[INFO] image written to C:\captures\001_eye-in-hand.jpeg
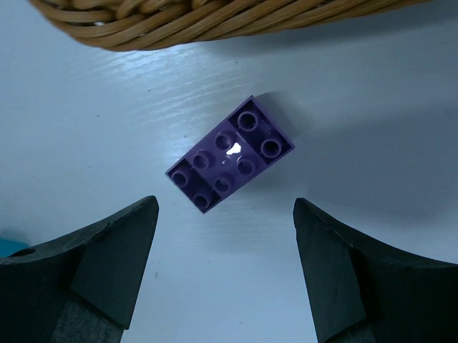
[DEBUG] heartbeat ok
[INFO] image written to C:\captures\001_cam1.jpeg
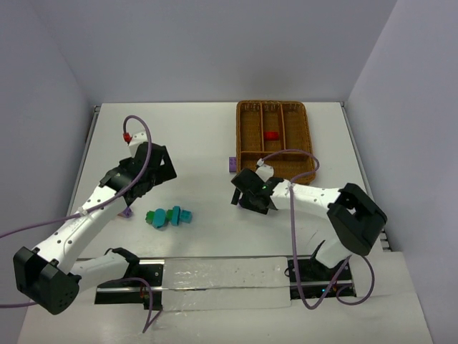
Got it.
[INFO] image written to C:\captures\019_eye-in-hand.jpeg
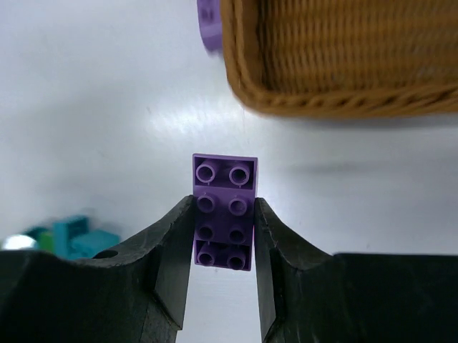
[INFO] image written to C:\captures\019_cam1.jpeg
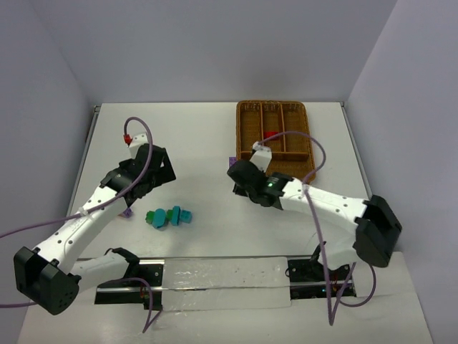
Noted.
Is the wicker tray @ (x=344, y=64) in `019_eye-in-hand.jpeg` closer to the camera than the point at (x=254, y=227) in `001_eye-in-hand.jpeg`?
No.

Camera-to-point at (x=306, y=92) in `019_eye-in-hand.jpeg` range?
234 millimeters.

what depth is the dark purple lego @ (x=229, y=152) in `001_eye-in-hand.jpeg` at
138 millimeters.

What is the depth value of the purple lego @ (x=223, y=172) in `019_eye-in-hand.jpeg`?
140 millimeters.

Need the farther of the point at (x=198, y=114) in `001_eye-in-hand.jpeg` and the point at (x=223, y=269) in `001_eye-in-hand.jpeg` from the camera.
The point at (x=223, y=269) in `001_eye-in-hand.jpeg`.

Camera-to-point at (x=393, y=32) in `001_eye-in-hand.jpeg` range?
119 millimeters.

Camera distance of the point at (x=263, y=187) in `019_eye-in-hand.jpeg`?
263 millimeters.

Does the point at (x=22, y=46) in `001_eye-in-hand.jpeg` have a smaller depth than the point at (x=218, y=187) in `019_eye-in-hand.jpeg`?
No.

